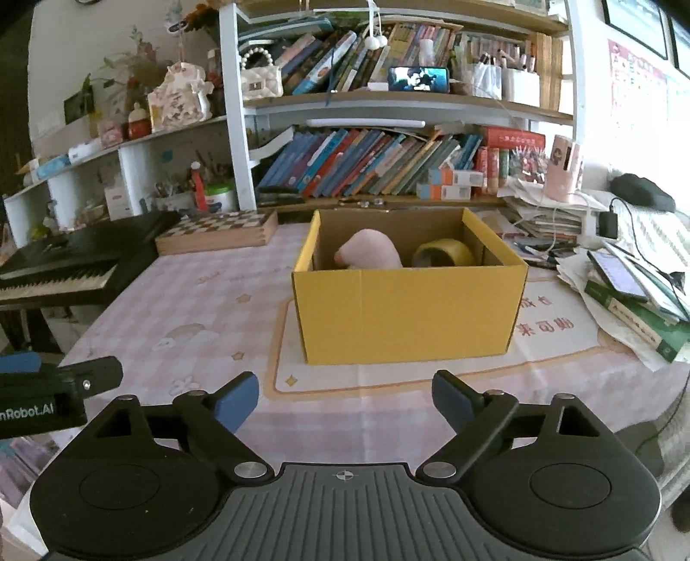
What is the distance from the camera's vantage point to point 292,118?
0.89 metres

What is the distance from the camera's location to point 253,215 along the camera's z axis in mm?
737

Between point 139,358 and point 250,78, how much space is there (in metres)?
0.67

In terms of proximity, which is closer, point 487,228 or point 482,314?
point 482,314

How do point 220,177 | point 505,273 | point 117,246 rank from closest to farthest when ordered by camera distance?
point 505,273 < point 117,246 < point 220,177

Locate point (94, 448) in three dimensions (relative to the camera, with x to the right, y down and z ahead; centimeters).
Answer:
(-5.7, 3.4, 5.0)

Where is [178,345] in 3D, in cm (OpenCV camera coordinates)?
(-23.2, 6.4, 40.0)

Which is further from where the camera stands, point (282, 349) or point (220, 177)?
point (220, 177)

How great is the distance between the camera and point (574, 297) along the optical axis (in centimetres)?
44.4

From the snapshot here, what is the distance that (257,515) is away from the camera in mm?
43

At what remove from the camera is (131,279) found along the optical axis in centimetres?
59.5

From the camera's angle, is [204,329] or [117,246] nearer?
[204,329]

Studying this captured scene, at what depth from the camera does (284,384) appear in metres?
0.34

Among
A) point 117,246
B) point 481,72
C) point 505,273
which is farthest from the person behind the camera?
point 117,246

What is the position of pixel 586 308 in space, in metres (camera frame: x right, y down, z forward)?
(0.389, 0.016, 0.418)

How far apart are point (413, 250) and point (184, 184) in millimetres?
821

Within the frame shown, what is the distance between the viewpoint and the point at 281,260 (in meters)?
0.61

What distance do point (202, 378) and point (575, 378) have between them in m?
0.45

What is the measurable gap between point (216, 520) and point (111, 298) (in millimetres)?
710

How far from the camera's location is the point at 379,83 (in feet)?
2.19

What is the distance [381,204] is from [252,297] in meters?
0.39

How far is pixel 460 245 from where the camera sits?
0.43 metres

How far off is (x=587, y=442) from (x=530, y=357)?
1.108 feet
